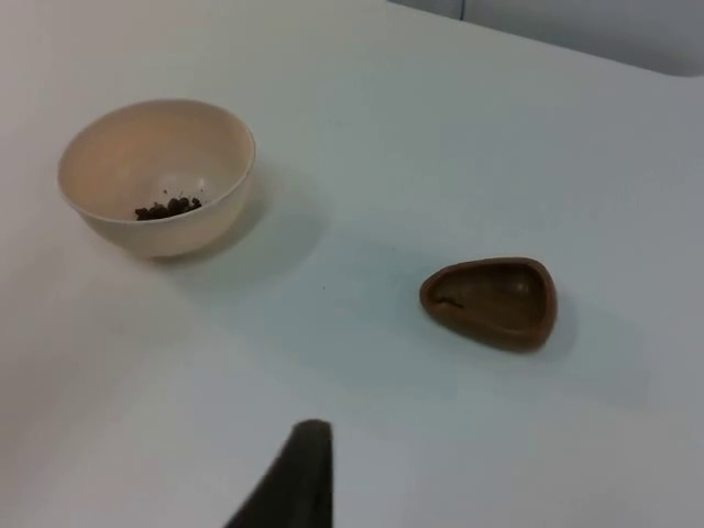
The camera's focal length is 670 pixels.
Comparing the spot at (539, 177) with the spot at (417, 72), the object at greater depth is the spot at (417, 72).
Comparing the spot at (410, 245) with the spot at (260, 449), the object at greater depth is the spot at (410, 245).
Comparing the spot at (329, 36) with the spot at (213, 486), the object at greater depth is the spot at (329, 36).
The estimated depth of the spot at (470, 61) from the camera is 70.3 centimeters.
